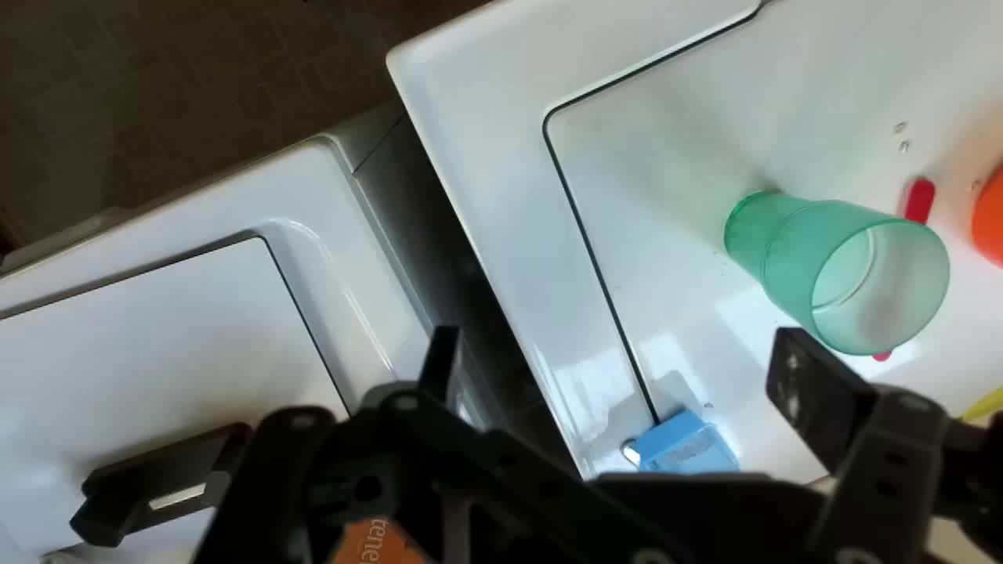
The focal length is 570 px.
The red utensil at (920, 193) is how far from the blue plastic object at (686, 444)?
Approx. 282 millimetres

